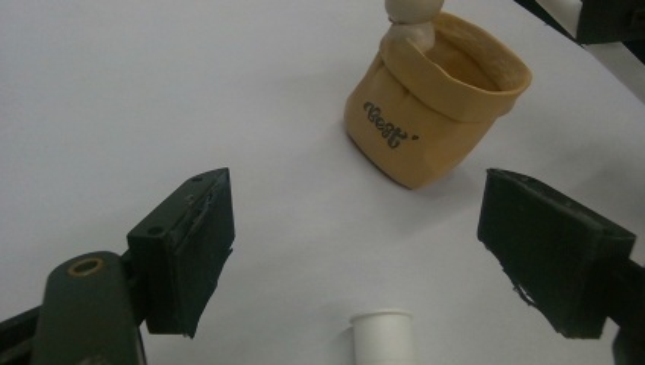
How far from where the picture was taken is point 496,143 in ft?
0.86

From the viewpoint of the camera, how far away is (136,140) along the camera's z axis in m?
0.18

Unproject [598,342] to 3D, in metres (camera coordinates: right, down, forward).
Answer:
(0.145, 0.084, 0.172)

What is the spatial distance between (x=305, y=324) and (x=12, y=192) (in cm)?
14.6

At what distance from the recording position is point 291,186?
0.619 ft

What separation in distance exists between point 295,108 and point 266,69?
0.154 feet

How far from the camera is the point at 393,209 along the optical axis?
196 millimetres

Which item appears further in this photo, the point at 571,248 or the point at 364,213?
the point at 364,213

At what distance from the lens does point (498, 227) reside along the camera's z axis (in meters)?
0.09

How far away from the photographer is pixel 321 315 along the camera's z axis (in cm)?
14.9

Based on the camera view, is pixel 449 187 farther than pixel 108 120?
Yes

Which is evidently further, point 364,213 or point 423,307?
point 364,213

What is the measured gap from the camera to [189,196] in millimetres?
79

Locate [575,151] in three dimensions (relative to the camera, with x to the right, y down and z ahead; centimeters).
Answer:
(21.8, -2.7, 28.2)

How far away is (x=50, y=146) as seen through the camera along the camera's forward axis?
0.17 m
